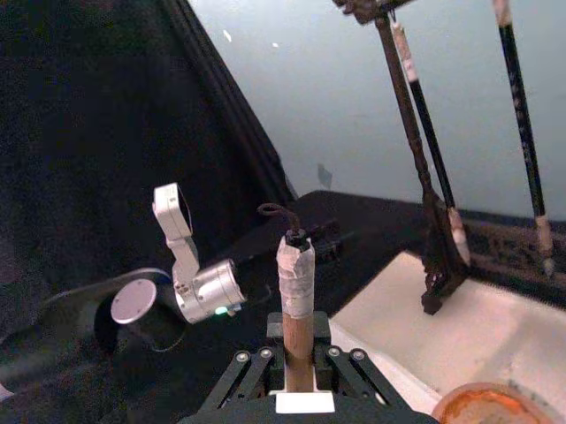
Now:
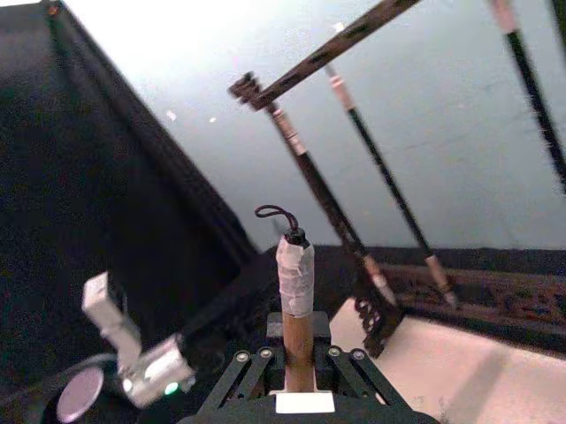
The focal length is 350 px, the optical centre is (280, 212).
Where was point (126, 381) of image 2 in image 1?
[179, 297]
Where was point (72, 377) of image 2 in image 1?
[126, 284]
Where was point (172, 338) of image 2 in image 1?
[226, 263]
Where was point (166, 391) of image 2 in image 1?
[216, 312]
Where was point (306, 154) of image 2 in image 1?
[417, 81]
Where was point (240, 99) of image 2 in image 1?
[344, 9]
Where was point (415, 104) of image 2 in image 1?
[537, 44]
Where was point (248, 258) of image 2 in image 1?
[285, 201]
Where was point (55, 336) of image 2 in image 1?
[92, 246]
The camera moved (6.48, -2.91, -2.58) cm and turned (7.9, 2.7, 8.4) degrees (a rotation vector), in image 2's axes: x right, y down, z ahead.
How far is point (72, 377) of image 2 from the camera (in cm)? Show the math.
Same point in image 1: (126, 284)
Lens distortion: small
Corrected for the turn = (126, 284) rotated by (-7.9, -2.7, -8.4) degrees = (115, 363)
Disparity in x = 115 − 72 = 43 px
Pixels from centre = 115 − 280 = -165 px
Depth = (focal length × move right − pixels from centre × move ahead) ÷ disparity = (350 × 6.48 − (-165) × (-2.58)) ÷ 43 = (2268 − 425.7) ÷ 43 = 1842.3 ÷ 43 = 42.8 cm
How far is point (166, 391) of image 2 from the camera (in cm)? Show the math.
Same point in image 1: (216, 312)
Lens distortion: small
Corrected for the turn = (216, 312) rotated by (-7.9, -2.7, -8.4) degrees = (215, 378)
Disparity in x = 215 − 166 = 49 px
Pixels from centre = 215 − 280 = -65 px
Depth = (focal length × move right − pixels from centre × move ahead) ÷ disparity = (350 × 6.48 − (-65) × (-2.58)) ÷ 49 = (2268 − 167.7) ÷ 49 = 2100.3 ÷ 49 = 42.9 cm
